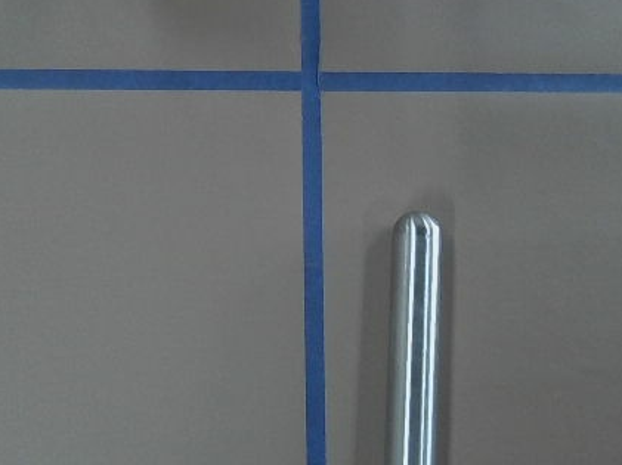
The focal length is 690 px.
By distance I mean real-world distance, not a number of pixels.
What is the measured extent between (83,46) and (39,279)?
0.380 ft

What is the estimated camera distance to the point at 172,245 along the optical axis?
0.34 metres

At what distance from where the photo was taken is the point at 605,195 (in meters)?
0.36

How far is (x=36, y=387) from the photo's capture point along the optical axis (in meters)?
0.33

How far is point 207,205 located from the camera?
34.1cm

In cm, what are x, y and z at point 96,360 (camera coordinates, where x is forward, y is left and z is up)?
(33.5, 10.5, -6.3)

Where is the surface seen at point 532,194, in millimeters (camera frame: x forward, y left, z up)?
(358, -115, 20)

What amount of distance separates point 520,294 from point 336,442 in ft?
0.40

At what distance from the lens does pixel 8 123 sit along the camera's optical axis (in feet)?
1.08

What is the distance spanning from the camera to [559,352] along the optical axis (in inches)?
14.18

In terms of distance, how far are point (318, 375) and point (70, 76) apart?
0.19 metres

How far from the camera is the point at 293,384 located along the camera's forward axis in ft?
1.13

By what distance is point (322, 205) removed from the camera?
347 millimetres

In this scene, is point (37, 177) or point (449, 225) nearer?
point (37, 177)

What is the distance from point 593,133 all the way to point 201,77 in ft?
0.67

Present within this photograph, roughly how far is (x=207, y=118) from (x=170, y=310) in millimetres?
97

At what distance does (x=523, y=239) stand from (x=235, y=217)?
149 mm

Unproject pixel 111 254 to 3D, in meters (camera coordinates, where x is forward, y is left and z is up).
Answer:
(0.336, 0.098, -0.011)

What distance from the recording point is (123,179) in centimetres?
33.6
